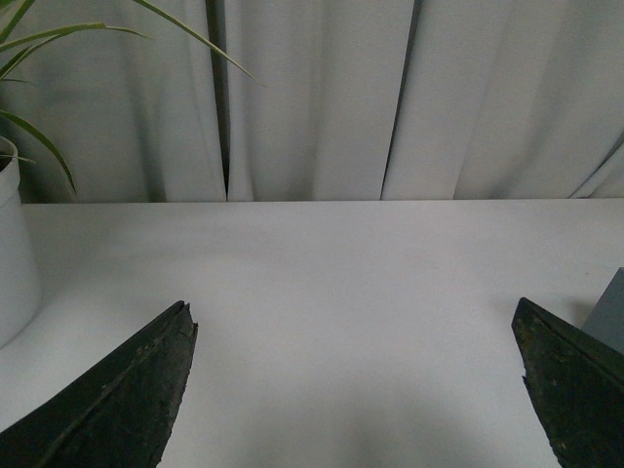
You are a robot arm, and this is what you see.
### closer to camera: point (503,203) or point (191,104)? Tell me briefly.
Between point (503,203) and point (191,104), the lens is nearest to point (191,104).

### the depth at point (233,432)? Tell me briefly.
Point (233,432) appears at a camera distance of 26.5 centimeters.

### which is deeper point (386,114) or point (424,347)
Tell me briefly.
Of point (386,114) and point (424,347), the camera is farther from point (386,114).

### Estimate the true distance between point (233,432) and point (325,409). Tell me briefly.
The distance of point (233,432) from point (325,409) is about 6.6 centimeters.

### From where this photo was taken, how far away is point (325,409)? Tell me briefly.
Measured from the camera, point (325,409) is 28.3 centimeters away.

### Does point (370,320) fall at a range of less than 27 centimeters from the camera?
No

